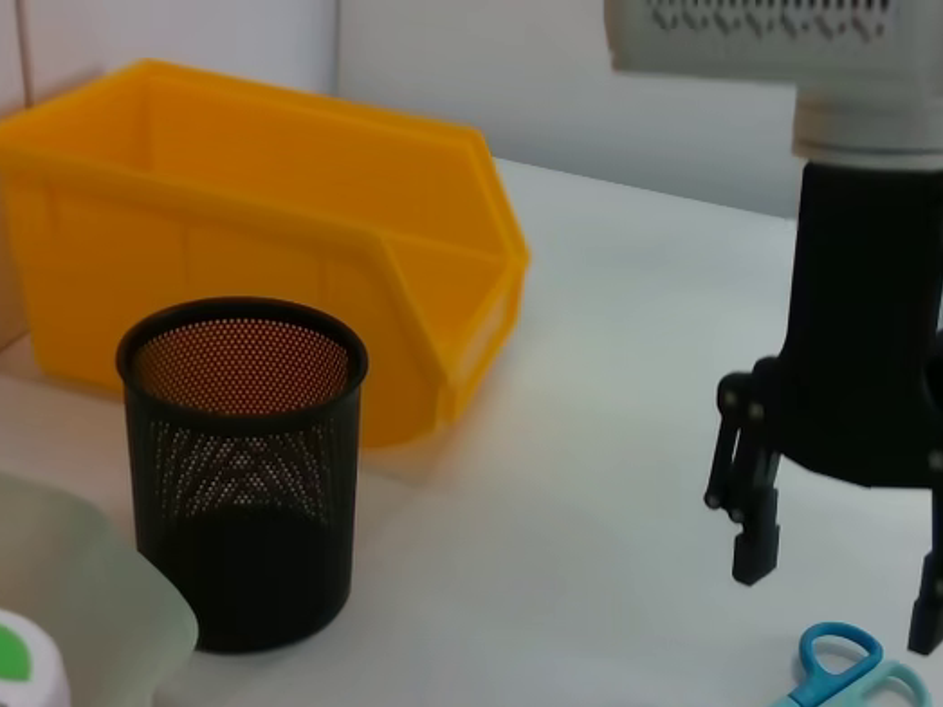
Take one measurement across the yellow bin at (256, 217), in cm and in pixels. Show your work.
Real size ≈ 24.4 cm
Edge pixels: (1, 199), (518, 314)
Apparent size = √((518 − 1)² + (314 − 199)²) = 530 px
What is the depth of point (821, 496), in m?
0.528
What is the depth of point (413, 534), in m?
0.467
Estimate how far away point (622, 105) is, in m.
0.858
